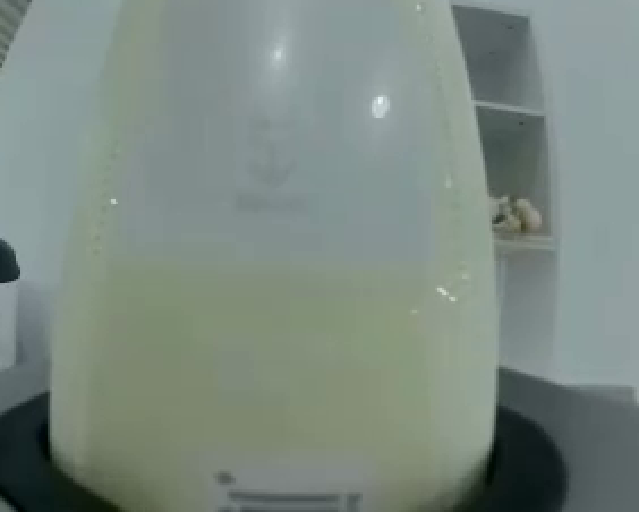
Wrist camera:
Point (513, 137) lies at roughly 83 cm from the camera.
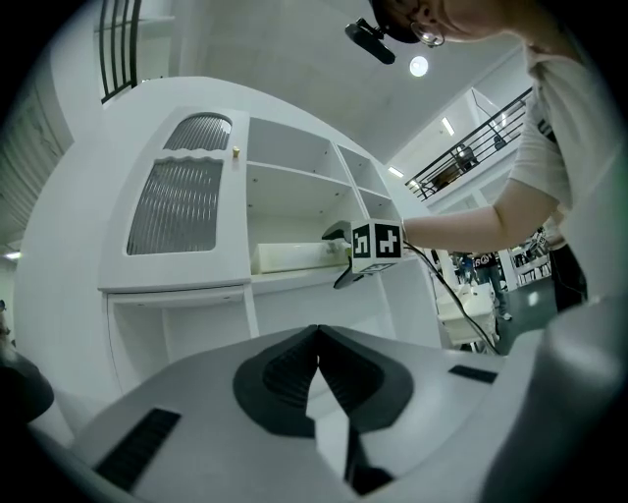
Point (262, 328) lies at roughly 43 cm from the camera.
